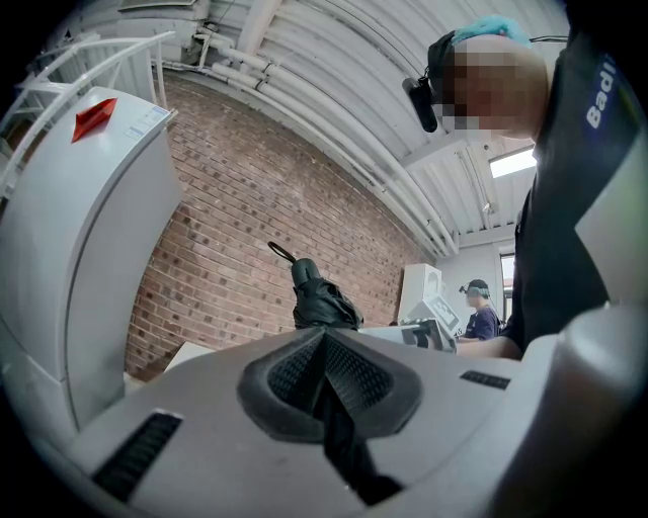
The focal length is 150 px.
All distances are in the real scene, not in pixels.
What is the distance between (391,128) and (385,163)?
0.357 m

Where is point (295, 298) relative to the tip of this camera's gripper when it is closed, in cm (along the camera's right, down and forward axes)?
(-20.2, 23.2, 89.5)

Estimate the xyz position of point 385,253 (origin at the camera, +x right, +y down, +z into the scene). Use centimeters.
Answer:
(67.9, -3.7, 163.1)

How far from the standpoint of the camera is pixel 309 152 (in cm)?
122.9

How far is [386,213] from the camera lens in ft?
5.761

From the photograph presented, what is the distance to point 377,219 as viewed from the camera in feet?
5.358

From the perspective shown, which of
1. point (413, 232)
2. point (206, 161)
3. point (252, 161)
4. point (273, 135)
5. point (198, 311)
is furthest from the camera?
point (413, 232)

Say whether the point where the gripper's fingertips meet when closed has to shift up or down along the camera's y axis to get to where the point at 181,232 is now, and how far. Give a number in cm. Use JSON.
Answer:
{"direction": "up", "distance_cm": 19.1}

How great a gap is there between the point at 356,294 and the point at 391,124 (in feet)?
5.394

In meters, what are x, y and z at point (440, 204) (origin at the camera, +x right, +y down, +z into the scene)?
(1.681, -0.749, 1.834)

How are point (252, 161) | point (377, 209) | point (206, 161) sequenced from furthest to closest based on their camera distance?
point (377, 209) > point (252, 161) > point (206, 161)

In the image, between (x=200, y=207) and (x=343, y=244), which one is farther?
(x=343, y=244)

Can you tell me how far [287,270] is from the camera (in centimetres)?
100.0

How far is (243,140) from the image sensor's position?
2.978ft

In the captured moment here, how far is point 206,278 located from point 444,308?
0.993 meters

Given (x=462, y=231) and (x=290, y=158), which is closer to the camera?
(x=290, y=158)

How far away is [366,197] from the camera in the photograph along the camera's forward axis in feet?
5.176

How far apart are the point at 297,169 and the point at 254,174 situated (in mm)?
357

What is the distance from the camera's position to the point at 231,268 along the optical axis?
810 millimetres

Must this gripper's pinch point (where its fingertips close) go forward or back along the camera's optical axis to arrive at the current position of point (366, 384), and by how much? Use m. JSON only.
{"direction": "back", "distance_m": 0.045}

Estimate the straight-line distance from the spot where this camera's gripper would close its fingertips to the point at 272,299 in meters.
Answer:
0.905

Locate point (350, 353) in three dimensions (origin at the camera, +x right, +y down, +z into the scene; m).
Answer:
(0.016, 0.056, 0.080)

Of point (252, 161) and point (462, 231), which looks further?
point (462, 231)

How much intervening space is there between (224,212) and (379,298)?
59.82 inches

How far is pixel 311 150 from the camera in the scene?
124.7 centimetres

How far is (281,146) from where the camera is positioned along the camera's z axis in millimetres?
1084

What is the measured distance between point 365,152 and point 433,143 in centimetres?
70.6
